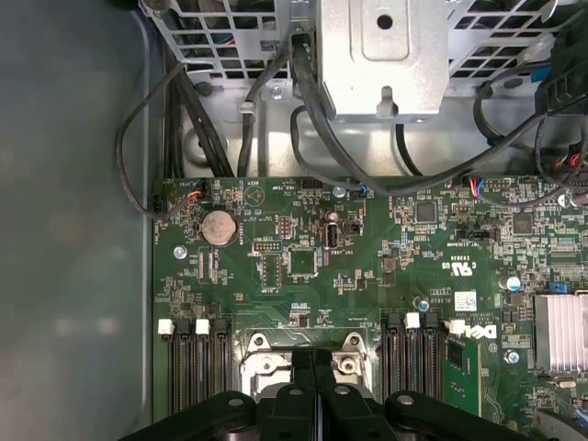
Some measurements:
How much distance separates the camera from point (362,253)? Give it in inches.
About 8.5 inches.

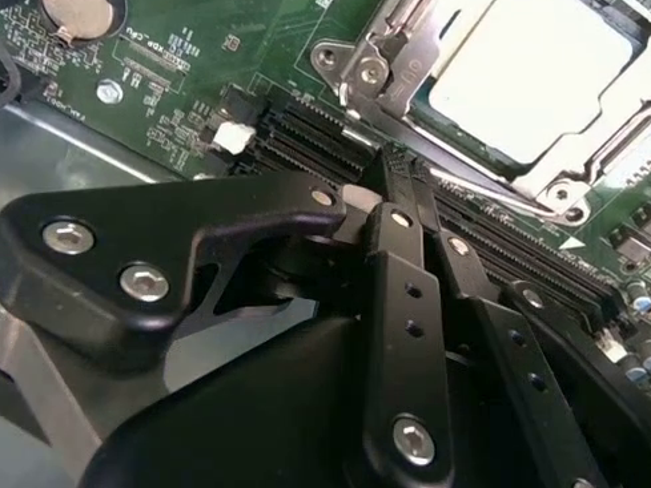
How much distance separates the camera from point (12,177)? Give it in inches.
About 6.1 inches.

